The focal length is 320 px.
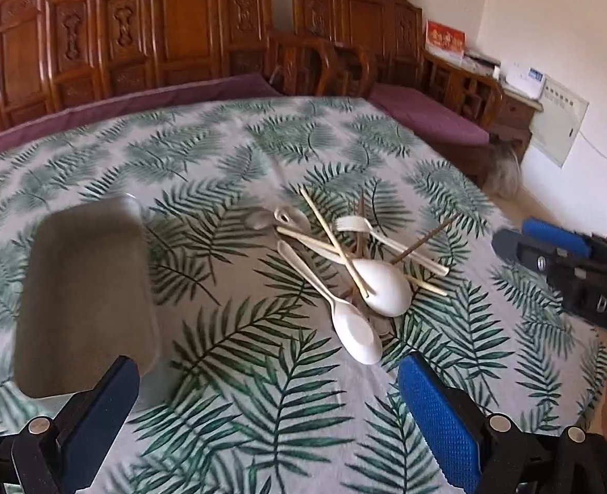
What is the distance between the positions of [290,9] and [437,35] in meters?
0.82

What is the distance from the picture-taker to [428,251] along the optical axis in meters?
0.37

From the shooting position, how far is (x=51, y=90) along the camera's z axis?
864mm

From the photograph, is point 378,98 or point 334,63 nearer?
point 334,63

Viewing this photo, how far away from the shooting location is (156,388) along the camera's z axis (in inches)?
7.35

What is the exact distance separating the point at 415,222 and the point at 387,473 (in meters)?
0.31

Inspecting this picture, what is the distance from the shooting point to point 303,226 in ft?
1.18

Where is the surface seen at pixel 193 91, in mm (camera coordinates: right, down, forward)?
(-380, -567, 1008)

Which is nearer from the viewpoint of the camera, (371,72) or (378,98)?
(371,72)

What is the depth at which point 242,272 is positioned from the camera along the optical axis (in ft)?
1.01

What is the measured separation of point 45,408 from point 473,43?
2263 mm

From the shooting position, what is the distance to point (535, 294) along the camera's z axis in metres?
0.35

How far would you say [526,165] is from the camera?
59.53 inches

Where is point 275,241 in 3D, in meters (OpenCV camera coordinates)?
(-0.031, -0.006, 0.346)

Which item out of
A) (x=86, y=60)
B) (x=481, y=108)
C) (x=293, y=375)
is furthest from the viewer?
(x=481, y=108)

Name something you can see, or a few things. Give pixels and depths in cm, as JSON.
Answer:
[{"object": "leaf-print tablecloth", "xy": [248, 459], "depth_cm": 18.5}, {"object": "grey rectangular tray", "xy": [87, 293], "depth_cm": 25.9}]

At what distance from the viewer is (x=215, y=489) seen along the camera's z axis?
0.17 m

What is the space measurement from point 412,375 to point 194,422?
6.75 inches
